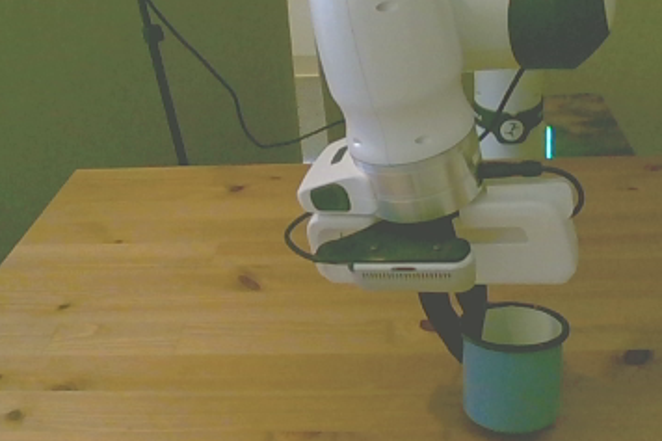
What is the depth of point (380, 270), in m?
0.561
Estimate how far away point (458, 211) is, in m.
0.505
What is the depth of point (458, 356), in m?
0.607
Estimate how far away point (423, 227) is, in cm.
50.6
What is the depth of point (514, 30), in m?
0.471
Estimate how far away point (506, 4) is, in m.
0.465
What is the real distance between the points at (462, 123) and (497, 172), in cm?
4.5
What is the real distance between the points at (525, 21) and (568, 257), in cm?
16.1
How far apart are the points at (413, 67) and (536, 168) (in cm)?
11.3
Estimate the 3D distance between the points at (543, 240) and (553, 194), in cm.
3.3
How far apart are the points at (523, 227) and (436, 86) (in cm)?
12.1
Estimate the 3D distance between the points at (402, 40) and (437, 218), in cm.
13.6
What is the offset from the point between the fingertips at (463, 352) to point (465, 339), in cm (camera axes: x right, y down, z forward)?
-0.1, -1.5, -2.6
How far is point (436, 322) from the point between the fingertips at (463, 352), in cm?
4.8
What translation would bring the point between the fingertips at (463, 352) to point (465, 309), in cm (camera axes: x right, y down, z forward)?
-0.3, -4.2, -4.7
